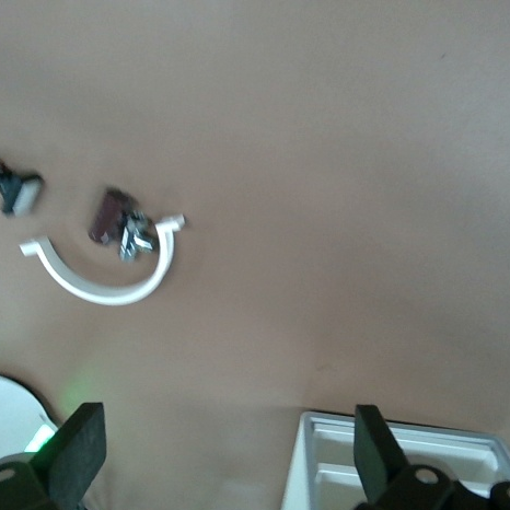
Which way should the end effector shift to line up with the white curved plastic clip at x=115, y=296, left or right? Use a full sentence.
To line up with the white curved plastic clip at x=115, y=296, the gripper must shift left.
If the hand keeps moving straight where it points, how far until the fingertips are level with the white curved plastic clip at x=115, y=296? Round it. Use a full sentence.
Looking down the gripper's axis, the fingertips are behind the white curved plastic clip at x=115, y=296 by 36 centimetres.
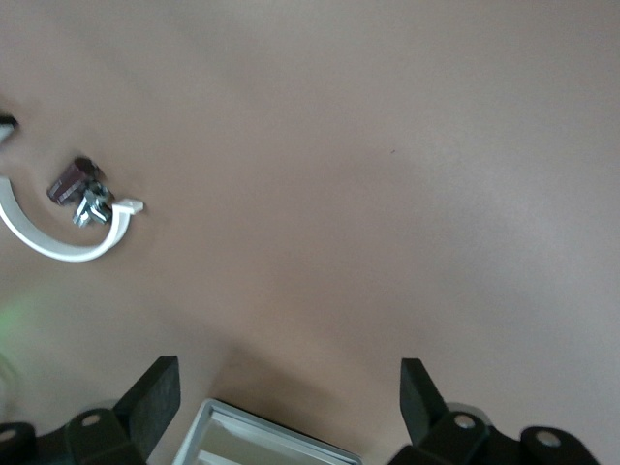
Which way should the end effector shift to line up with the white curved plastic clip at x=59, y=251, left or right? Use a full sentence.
To line up with the white curved plastic clip at x=59, y=251, the gripper must shift left.
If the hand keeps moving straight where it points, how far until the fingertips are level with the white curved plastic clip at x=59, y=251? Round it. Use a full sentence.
Looking down the gripper's axis, the fingertips are behind the white curved plastic clip at x=59, y=251 by 32 centimetres.
